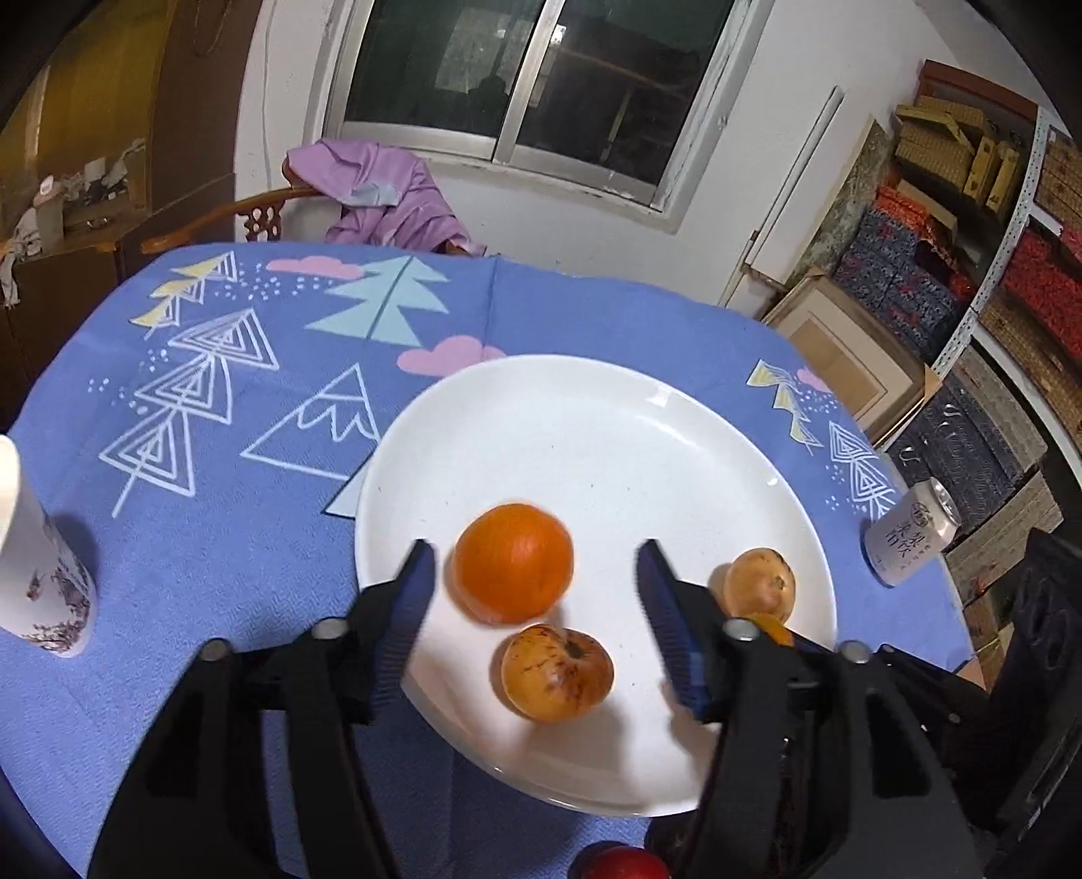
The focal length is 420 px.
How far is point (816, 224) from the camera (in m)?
1.085
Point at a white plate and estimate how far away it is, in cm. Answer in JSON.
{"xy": [610, 449], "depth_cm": 25.8}
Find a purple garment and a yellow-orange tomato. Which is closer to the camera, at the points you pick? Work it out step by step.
Purple garment: pixel (392, 193), depth: about 72.3 cm
Yellow-orange tomato: pixel (512, 562), depth: about 13.9 cm
Comparison: 13.9 < 72.3
Answer: yellow-orange tomato
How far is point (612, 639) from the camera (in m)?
0.174
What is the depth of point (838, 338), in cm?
104.8
